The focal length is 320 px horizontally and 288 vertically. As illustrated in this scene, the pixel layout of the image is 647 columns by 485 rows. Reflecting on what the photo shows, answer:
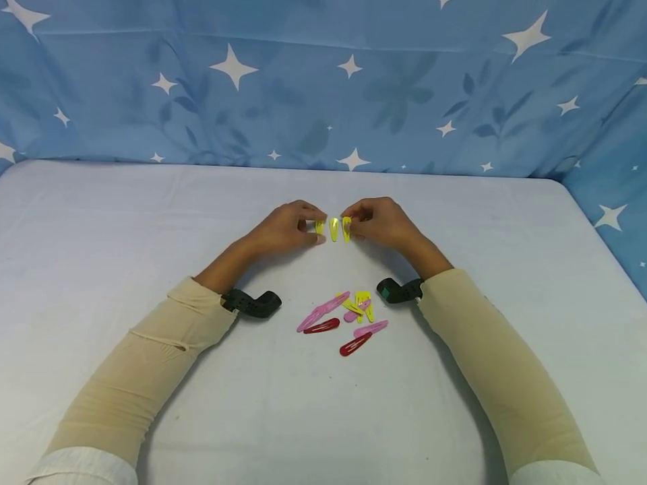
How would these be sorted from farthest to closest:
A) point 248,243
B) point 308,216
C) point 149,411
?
point 308,216 > point 248,243 > point 149,411

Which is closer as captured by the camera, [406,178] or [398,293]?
[398,293]

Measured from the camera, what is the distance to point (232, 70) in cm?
43.5

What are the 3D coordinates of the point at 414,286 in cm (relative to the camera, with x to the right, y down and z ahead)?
(11.4, 6.2, 39.7)

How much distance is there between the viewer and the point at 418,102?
18.58 inches

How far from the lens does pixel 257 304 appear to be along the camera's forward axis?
38.0cm

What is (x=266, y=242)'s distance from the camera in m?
0.40

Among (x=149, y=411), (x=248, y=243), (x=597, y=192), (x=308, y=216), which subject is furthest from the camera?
(x=597, y=192)

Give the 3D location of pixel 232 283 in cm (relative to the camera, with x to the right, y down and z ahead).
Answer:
(-10.9, 5.5, 38.0)

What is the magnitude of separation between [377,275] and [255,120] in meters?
0.33

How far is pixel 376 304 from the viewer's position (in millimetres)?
426

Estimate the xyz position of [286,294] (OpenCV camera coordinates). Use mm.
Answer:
(-50, 79, 428)

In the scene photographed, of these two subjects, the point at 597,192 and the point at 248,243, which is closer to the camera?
the point at 248,243

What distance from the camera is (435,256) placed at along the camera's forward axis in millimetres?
387

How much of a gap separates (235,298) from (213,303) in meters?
0.03

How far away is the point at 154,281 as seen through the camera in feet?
1.41

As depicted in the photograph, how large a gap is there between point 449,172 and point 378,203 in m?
0.24

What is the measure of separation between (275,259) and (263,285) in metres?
0.05

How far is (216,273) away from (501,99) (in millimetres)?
495

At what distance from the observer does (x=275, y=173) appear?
1.957ft

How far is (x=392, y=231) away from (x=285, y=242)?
0.470 feet

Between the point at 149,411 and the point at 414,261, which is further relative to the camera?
the point at 414,261

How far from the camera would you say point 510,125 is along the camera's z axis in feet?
1.71
